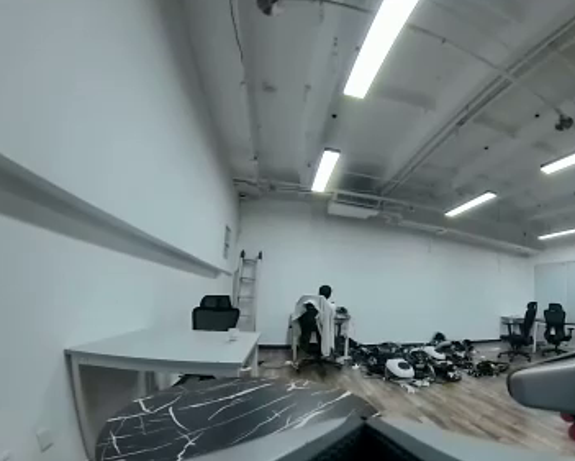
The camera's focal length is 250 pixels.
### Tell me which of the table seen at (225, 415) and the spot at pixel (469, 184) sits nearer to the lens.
The table seen at (225, 415) is closer.

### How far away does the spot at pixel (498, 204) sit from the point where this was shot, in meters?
Close to 4.454 meters.

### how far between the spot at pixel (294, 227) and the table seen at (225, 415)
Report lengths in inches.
Roughly 182.0 inches in a straight line.

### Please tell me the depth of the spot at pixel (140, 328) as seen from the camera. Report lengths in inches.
That's 73.3 inches.

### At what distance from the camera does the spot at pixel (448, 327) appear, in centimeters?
437.2 centimeters from the camera.

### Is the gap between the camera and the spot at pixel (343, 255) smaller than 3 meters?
no

